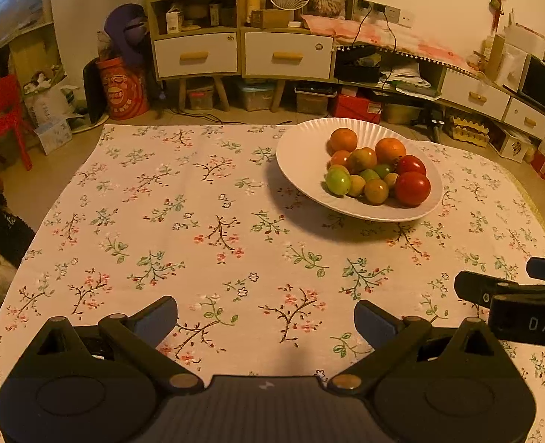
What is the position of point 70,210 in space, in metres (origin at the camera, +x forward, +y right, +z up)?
(0.298, -0.269, 0.019)

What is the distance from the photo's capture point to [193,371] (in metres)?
0.186

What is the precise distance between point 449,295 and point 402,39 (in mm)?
1189

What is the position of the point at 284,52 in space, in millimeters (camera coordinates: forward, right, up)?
(990, 52, 696)

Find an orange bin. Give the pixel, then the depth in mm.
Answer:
(124,88), 1101 mm

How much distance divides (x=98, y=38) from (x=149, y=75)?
365 mm

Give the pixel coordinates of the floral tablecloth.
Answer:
[199, 242]

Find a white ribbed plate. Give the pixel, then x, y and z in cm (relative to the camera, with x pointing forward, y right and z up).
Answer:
[297,157], at (33.4, 3.0, 7.9)

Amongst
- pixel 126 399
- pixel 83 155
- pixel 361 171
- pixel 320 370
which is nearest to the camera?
pixel 126 399

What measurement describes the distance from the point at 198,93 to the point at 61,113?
2.626 ft

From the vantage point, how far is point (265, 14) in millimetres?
872

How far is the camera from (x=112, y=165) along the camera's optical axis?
0.364 m

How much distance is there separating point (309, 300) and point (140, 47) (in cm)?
132.4

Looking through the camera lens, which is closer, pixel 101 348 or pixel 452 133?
pixel 101 348

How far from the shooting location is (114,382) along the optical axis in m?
0.049

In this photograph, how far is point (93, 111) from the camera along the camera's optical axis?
3.651 feet

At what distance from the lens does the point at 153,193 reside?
318 mm

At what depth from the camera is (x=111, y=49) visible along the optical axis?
982mm

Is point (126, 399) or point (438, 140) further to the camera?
point (438, 140)

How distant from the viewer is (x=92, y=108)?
1.092 meters
